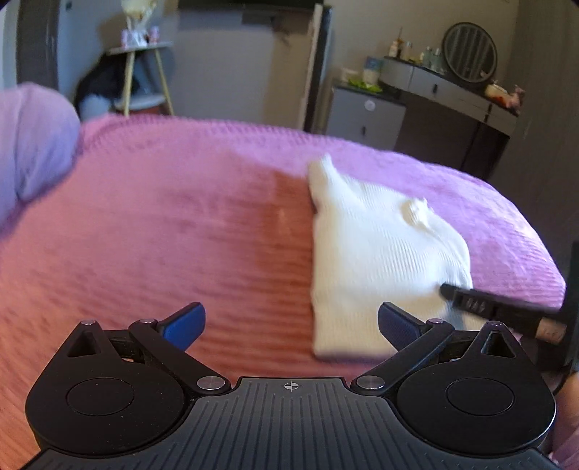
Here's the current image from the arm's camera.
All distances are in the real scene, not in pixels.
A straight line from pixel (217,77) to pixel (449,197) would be 1.79 m long.
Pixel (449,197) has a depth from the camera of 0.43 m.
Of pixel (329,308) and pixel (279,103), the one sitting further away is pixel (279,103).
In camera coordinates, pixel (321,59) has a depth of 1.27 m.
